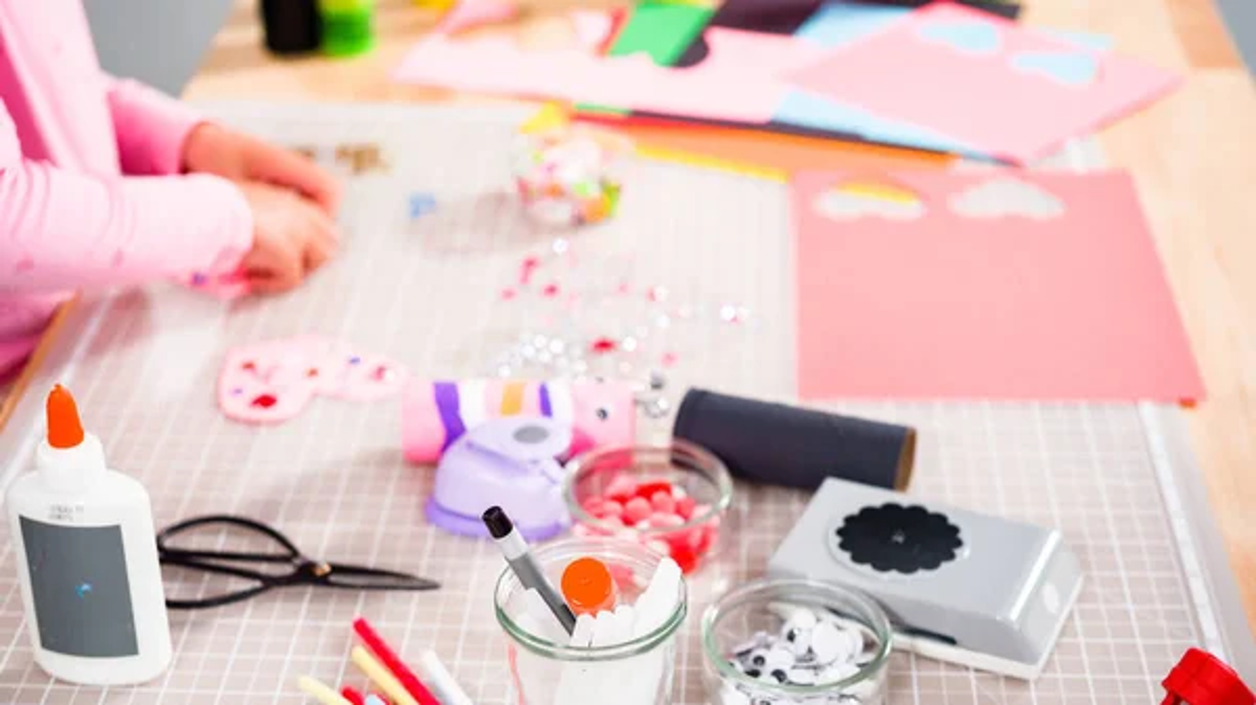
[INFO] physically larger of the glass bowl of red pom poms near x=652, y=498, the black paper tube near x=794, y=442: the black paper tube
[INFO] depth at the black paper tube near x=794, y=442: 114.3 centimeters
